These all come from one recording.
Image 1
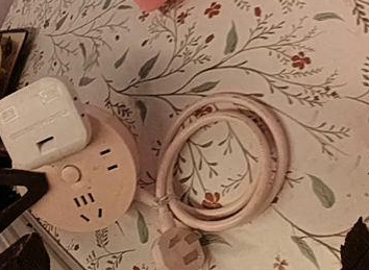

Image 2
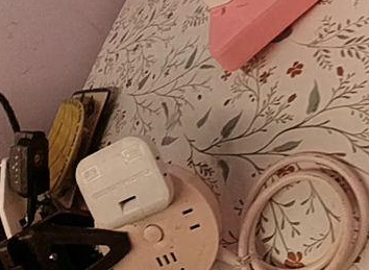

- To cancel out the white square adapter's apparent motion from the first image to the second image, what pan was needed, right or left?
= right
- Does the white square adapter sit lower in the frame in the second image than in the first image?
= yes
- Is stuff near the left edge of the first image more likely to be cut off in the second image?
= no
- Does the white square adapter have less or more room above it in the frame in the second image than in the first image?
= more
